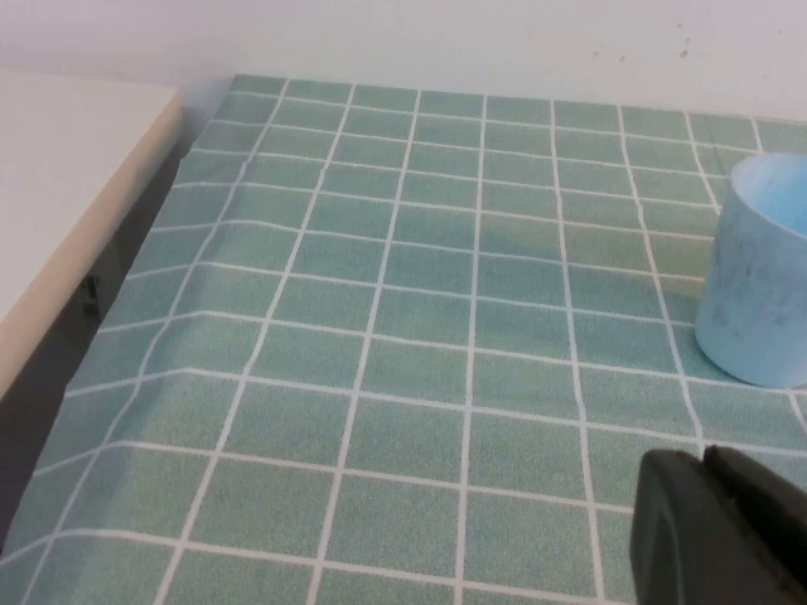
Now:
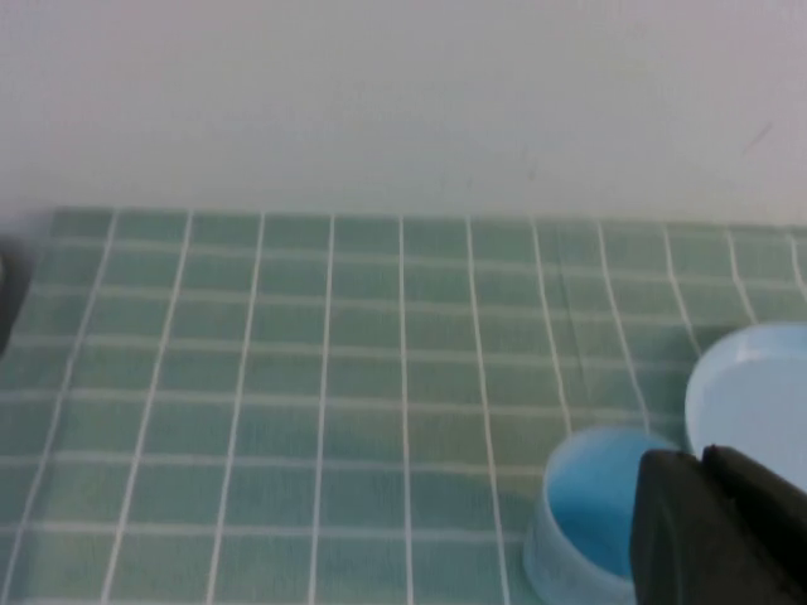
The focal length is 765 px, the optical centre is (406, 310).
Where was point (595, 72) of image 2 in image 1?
out of view
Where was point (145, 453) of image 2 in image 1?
[310, 228]
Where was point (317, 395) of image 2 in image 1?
[472, 208]
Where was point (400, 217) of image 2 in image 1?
[550, 100]
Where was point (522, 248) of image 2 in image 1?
[675, 129]
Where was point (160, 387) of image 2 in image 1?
[325, 189]
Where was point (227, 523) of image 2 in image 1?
[387, 282]
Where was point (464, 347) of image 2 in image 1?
[619, 189]
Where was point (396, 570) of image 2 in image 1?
[557, 332]
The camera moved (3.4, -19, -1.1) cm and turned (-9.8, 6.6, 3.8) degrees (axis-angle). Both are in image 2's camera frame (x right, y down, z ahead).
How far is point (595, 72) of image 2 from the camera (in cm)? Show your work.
Same point in image 1: out of view, so can't triangulate
Estimated depth ~ 48.2 cm
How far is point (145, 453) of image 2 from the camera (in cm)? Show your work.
Same point in image 1: (310, 228)
Lens distortion: small
Without the rotation = (310, 228) rotated by (9.8, -6.6, -3.8) degrees = (204, 98)
Disparity in y = 98 - 453 = -355 px
Pixels from centre = 98 - 310 = -212 px
Depth = (focal length * move down - pixels from centre * move ahead) / disparity = (765 * (-19) - (-212) * (-1.1)) / (-355) = (-14535 - 233.2) / (-355) = -14768.2 / (-355) = 41.6 cm
